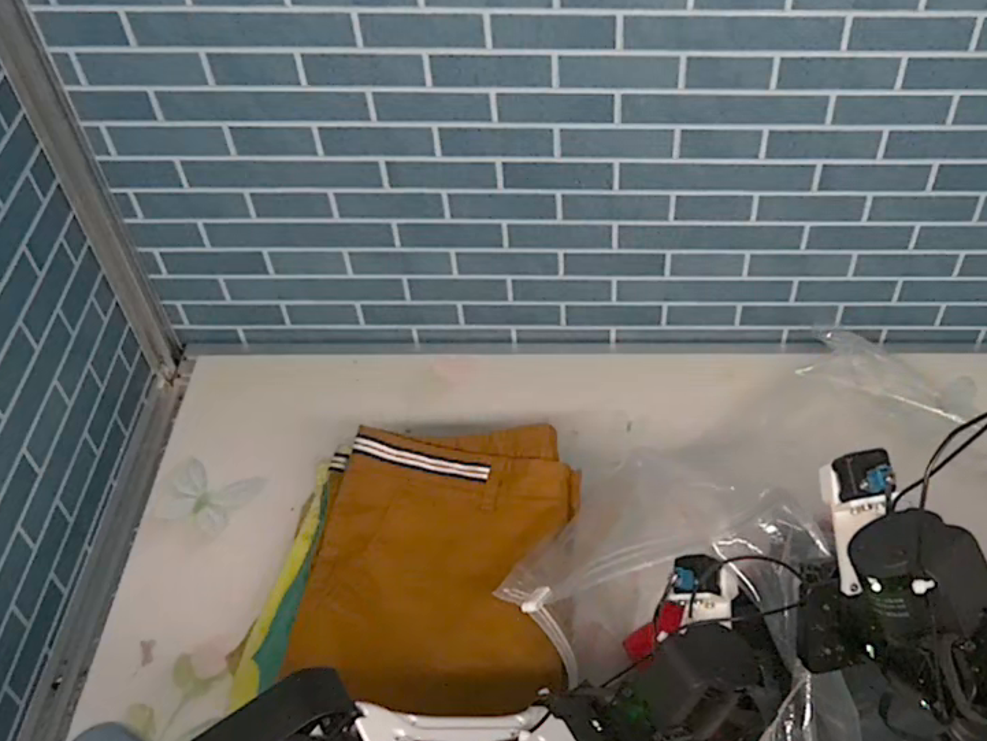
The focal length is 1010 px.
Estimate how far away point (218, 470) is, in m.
1.120
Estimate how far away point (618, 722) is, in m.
0.687
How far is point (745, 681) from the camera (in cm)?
67.3
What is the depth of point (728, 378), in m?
1.220
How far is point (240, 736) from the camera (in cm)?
49.5
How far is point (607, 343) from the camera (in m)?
1.276
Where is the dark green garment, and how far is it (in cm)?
(268, 673), 87.4 cm
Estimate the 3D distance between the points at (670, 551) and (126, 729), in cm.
54.1
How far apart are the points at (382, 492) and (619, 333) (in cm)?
43.7
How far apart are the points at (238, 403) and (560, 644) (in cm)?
59.3
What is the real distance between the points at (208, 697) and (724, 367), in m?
0.671
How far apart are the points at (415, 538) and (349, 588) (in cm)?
7.3
